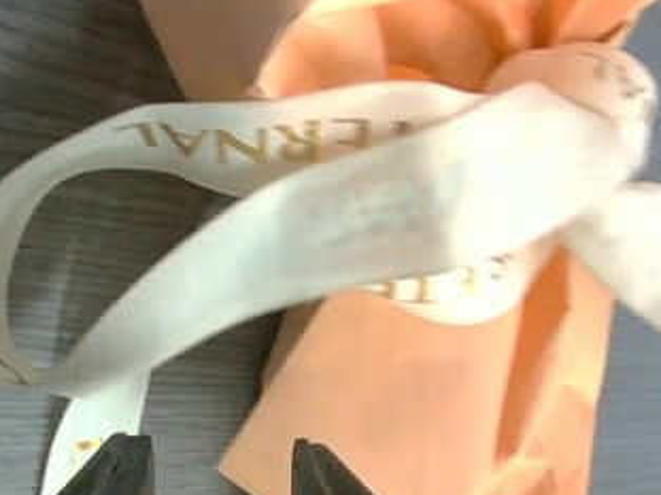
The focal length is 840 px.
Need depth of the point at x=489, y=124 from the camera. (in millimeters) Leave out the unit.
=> 148
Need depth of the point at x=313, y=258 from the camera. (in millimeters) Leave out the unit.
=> 150
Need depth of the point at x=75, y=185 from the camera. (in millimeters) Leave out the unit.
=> 166
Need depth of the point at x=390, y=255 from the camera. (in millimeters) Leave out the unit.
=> 149
